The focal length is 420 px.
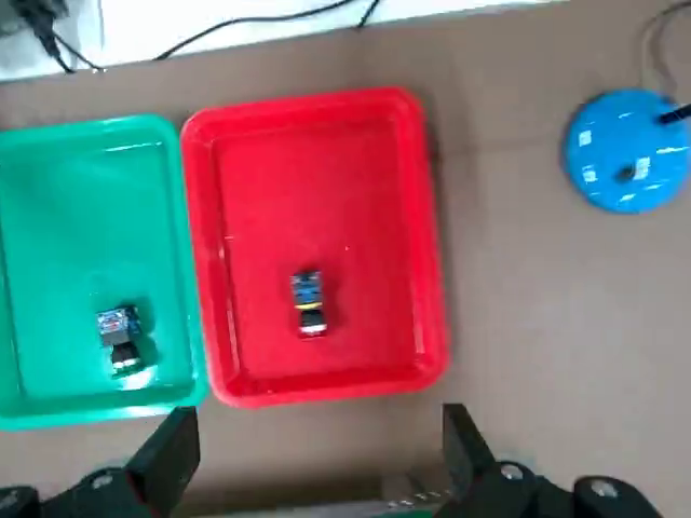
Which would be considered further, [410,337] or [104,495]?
[410,337]

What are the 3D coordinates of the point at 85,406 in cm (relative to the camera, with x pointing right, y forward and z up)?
(-30.0, 47.6, -16.7)

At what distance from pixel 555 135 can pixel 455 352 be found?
27.4 centimetres

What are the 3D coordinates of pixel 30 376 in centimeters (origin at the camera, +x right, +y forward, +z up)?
(-37.6, 49.4, -13.7)

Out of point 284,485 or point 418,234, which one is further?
point 284,485

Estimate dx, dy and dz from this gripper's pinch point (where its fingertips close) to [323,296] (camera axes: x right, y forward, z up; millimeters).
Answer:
(-19, 327, 14)

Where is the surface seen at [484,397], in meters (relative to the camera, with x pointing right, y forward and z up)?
(0.160, 0.484, -0.159)

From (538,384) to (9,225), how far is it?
64.8 cm

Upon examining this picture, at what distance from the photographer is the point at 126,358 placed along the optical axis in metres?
0.46

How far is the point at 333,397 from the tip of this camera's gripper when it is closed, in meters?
0.32

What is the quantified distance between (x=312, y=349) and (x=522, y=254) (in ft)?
0.87

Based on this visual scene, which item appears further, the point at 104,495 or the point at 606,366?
the point at 606,366

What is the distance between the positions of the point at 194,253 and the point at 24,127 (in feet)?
0.85

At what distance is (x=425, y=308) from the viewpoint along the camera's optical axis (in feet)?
1.52

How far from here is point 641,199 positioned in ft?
1.52

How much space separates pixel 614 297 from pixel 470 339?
0.569 ft

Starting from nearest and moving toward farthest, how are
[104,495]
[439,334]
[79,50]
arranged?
[104,495] → [439,334] → [79,50]

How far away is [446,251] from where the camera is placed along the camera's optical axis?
0.48m

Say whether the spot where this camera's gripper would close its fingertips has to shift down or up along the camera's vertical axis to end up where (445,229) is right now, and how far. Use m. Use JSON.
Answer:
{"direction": "up", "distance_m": 0.091}

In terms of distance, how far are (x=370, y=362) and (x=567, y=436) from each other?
24.6 cm

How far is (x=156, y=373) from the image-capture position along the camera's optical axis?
48.9cm

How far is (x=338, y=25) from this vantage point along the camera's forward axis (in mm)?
477

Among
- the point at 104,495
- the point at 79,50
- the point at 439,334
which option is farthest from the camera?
the point at 79,50

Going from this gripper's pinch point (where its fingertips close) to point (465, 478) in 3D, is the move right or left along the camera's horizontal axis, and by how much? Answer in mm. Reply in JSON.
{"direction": "right", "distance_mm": 40}

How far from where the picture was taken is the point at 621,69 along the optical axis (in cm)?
47.1

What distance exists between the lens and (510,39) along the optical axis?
0.47m

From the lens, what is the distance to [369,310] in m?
0.48
